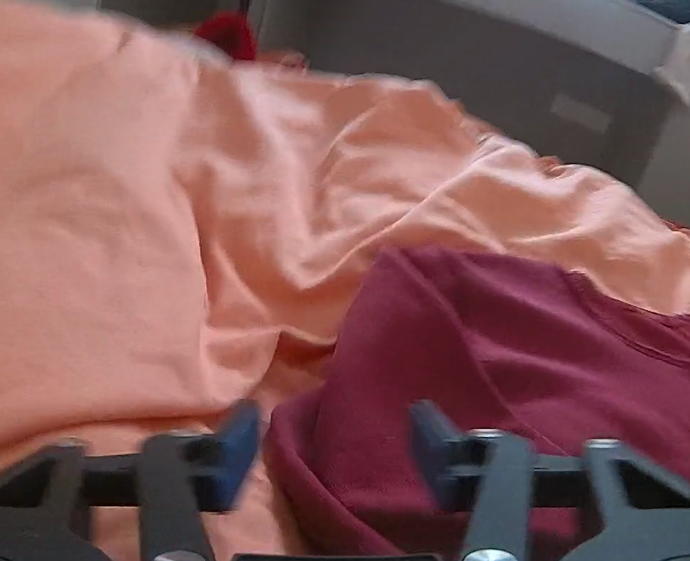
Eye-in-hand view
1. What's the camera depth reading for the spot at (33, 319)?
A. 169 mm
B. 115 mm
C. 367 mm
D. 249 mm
A. 169 mm
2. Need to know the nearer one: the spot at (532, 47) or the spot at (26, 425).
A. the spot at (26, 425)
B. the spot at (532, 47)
A. the spot at (26, 425)
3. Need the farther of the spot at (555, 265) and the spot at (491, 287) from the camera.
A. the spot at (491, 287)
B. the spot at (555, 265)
B. the spot at (555, 265)
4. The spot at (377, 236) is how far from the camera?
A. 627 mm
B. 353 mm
B. 353 mm
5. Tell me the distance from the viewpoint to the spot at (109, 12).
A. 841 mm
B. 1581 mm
B. 1581 mm
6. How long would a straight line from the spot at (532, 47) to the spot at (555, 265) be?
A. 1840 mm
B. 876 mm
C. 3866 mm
A. 1840 mm
